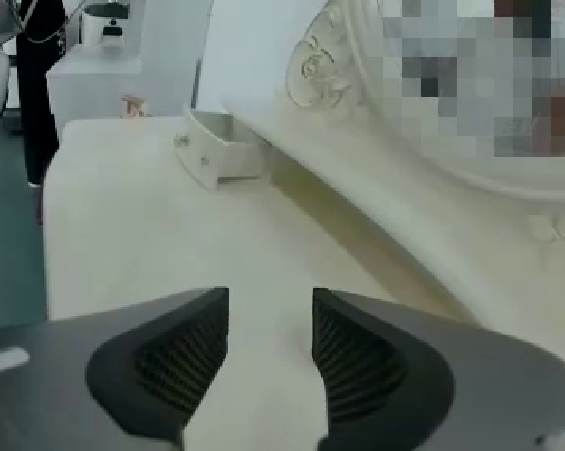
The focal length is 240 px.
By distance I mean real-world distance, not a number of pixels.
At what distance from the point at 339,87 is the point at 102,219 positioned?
1.345 feet

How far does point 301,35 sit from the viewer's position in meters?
0.436

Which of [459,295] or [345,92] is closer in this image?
[459,295]

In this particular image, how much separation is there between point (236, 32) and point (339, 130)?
0.602 meters

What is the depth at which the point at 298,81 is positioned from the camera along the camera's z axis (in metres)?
0.406

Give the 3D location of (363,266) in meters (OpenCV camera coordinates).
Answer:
(0.115, 0.061, 0.340)

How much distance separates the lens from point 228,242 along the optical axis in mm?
309

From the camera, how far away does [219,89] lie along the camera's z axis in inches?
31.94

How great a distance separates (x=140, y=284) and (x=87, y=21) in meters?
2.632

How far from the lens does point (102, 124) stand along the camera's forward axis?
15.51 inches

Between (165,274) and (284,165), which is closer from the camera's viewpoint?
(165,274)

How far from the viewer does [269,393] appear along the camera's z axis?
19.8 centimetres

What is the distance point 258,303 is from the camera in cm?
26.1

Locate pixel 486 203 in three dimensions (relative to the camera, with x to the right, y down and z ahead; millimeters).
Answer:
(257, -18, 252)

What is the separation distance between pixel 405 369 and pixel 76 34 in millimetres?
3085

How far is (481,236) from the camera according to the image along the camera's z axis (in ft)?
0.851

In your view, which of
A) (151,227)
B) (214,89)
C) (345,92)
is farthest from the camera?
(214,89)

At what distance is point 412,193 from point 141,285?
34.8cm

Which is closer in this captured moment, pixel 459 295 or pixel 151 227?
pixel 459 295

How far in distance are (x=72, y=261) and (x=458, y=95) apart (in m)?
0.515

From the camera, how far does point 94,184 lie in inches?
11.65

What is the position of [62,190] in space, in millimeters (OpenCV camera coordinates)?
(-313, -36, 263)

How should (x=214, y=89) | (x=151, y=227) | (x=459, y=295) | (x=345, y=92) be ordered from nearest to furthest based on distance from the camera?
1. (x=459, y=295)
2. (x=151, y=227)
3. (x=345, y=92)
4. (x=214, y=89)
